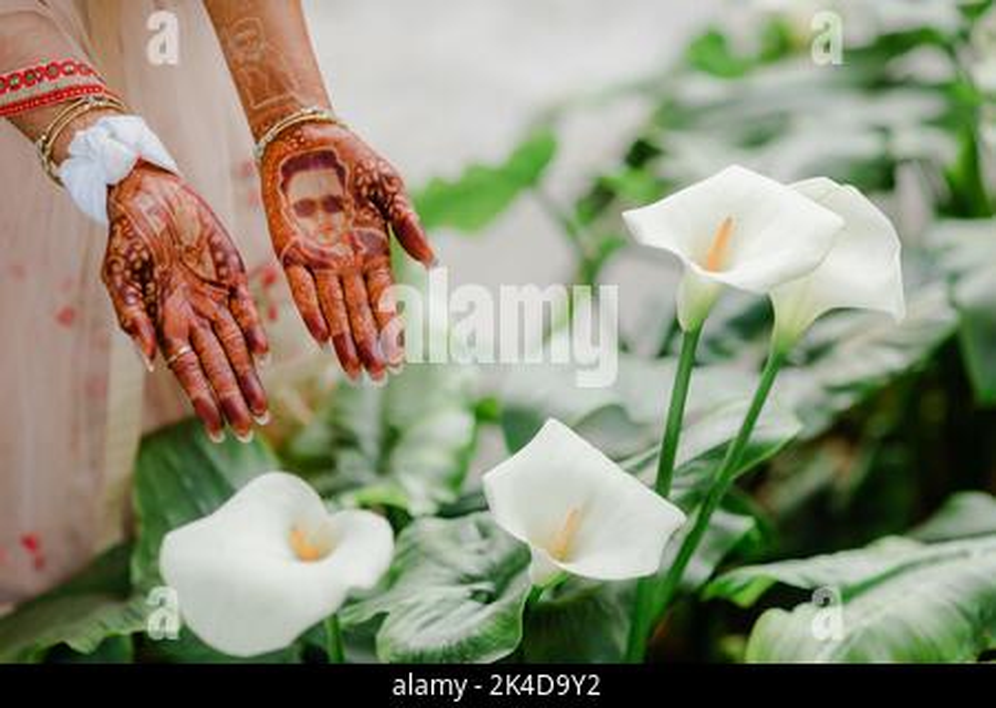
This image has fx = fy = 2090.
what is distance of the plant stem at 665,476 to the camera
[metres] No need to be exact.
The plant stem at 665,476 sits about 1.3 m away.
In this picture, how far from the camera is the white fabric wristband in metres? No need to be exact.
It's roughly 1.2 m from the lens.
Calculate the distance from the plant stem at 665,476 to the gold bracelet at 295,122. [metres] No need to be exact.
Around 0.3 m.
What's the depth of the gold bracelet at 295,122 in this frame in metres? No need to be exact.
Somewhere near 1.2 m.
Tell me if the spot at 390,198 is nearer to the camera than 0.7 m. Return a boolean.
false
Can you see whether the spot at 979,328 or the spot at 992,439 is farther from the camera?
The spot at 992,439 is deeper.
what depth is the spot at 202,98 at
[metres] No need to be exact.
About 1.3 m from the camera.
